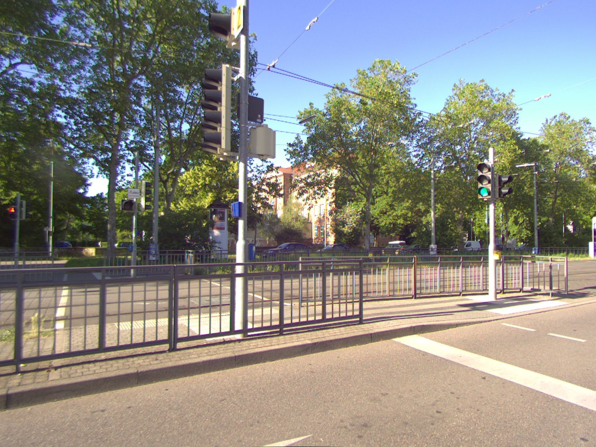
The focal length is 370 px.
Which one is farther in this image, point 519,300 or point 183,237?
point 183,237

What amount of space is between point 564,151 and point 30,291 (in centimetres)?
5799

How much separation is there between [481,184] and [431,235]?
86.1 ft

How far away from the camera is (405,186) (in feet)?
148

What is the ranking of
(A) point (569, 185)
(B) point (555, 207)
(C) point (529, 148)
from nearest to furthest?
1. (C) point (529, 148)
2. (A) point (569, 185)
3. (B) point (555, 207)

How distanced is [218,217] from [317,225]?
5474 centimetres

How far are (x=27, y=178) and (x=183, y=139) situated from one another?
21902 mm

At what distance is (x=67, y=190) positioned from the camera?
1743 inches

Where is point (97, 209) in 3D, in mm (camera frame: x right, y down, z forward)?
(-21457, -1391, 39362)

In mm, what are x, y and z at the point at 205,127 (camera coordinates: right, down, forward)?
(-1281, -1270, 5077)

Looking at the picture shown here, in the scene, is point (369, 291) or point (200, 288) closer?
point (369, 291)

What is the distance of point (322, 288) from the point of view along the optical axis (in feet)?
31.5

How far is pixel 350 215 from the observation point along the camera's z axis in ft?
174

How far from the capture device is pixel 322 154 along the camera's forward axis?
3423 centimetres

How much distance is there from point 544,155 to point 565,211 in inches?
711

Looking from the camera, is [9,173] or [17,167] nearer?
[9,173]

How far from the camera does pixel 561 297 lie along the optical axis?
8545mm

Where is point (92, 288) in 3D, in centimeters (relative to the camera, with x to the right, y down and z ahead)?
(-536, 162, 957)

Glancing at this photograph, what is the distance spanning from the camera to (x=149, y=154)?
2387cm

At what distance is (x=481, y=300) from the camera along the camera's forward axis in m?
7.98

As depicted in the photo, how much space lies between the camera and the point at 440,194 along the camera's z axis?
4173cm

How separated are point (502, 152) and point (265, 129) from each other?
37.4 m

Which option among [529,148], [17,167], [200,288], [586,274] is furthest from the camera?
[529,148]
